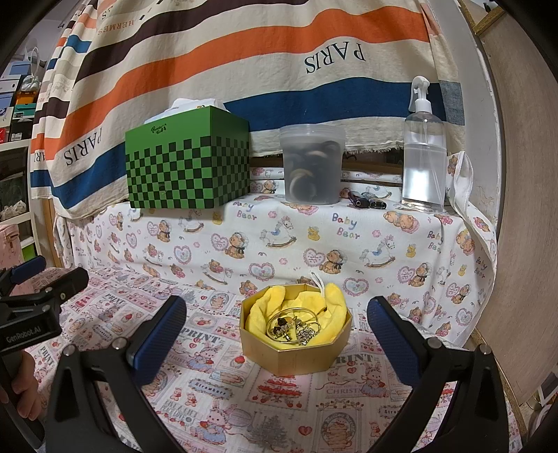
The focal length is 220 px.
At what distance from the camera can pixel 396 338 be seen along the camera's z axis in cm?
7.0

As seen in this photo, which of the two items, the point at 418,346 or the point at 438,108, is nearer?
the point at 418,346

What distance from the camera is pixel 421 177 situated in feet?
0.845

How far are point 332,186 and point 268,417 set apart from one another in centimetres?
27.1

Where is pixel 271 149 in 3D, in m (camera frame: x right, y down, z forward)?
(-0.010, -0.146, 0.345)

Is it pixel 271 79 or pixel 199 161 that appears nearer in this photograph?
pixel 199 161

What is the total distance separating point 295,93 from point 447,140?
0.259 m

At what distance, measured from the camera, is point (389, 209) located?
0.252 metres

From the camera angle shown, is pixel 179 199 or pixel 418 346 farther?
pixel 179 199

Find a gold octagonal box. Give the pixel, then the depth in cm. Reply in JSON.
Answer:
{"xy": [296, 352], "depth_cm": 16.8}

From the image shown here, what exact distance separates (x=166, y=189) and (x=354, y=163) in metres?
0.318

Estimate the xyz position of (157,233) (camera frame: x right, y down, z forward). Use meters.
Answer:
(-0.202, -0.003, 0.320)

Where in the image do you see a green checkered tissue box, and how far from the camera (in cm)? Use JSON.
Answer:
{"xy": [188, 164], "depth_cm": 24.7}

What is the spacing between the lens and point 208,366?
7.15 inches

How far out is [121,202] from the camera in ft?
1.171

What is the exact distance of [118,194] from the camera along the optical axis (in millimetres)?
345

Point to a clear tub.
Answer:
[312, 164]

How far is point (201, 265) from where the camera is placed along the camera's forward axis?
1.030ft

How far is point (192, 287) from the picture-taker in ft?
1.090

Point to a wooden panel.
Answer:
(516,209)

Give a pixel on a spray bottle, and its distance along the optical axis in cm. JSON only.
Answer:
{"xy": [424, 153], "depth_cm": 24.1}

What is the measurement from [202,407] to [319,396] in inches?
4.12
